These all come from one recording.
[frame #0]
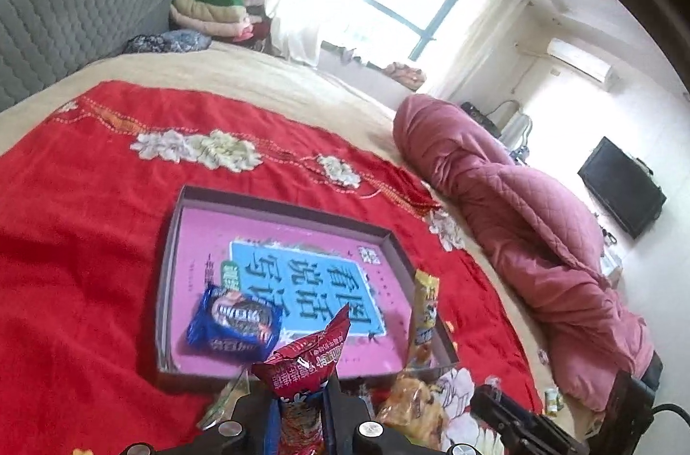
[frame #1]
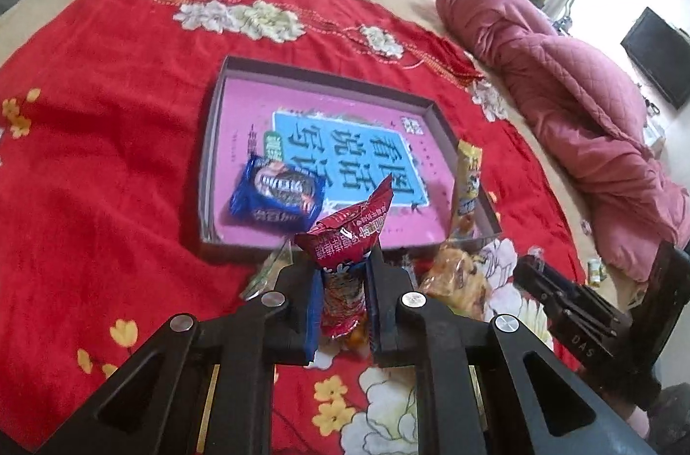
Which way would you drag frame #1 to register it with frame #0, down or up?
down
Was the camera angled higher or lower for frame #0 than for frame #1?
higher
